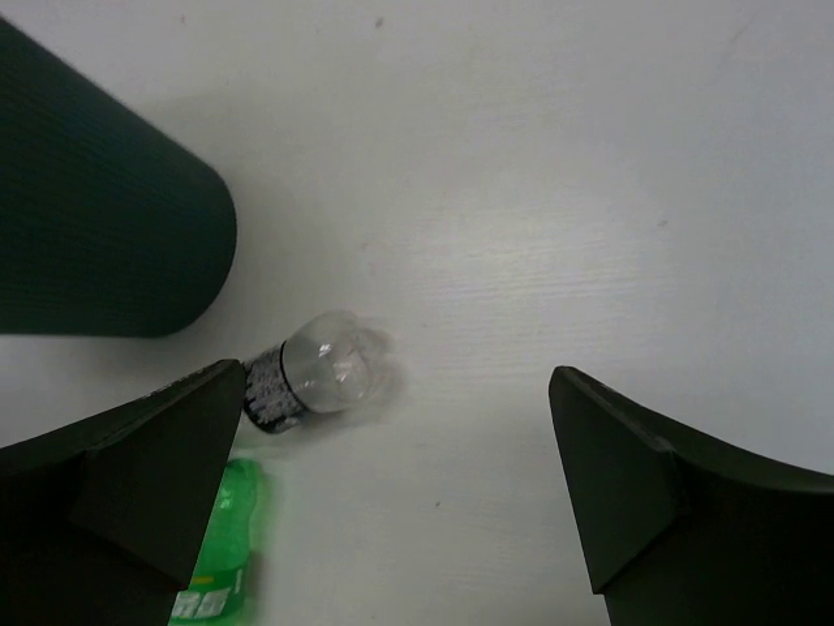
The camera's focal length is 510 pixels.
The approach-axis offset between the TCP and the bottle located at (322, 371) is 9.7 cm.
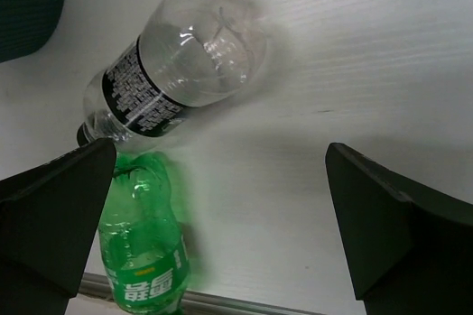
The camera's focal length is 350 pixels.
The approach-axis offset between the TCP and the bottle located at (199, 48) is 5.7 cm.
